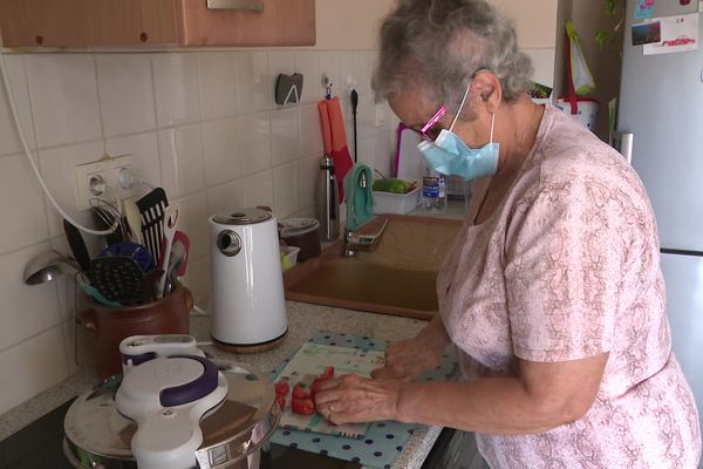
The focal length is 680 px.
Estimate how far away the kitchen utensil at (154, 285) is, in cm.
111.0
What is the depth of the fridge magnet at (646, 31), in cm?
235.2
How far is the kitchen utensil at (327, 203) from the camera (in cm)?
198.1
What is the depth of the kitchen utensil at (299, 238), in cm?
176.5
